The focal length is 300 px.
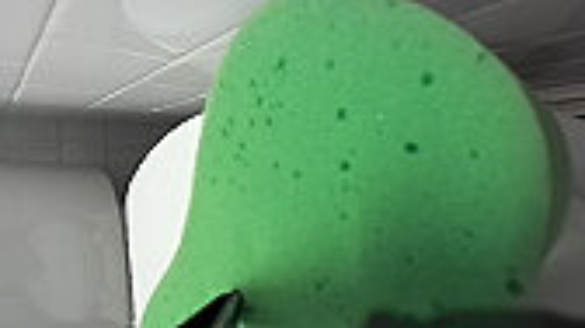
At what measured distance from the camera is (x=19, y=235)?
0.40 metres

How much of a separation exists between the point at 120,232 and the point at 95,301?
104mm

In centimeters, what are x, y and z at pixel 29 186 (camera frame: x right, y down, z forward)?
(-36.0, 2.8, 42.7)

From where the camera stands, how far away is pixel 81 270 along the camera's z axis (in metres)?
0.44

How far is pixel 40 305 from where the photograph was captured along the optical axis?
0.40 meters

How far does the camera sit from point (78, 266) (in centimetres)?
43.4

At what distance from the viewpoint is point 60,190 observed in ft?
1.47

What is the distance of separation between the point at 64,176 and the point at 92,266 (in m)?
0.14

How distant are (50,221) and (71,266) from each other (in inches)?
2.77

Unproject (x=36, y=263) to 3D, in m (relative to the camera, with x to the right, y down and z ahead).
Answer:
(-0.330, 0.129, 0.403)

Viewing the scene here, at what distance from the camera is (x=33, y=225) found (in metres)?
0.41

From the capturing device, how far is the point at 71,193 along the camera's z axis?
1.486 feet

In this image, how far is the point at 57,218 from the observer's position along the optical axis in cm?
43.0

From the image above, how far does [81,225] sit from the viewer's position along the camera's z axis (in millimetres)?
447

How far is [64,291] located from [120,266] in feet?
0.24

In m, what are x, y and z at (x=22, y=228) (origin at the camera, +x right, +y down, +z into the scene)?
(-0.347, 0.082, 0.401)

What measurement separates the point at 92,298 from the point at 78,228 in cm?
10.4
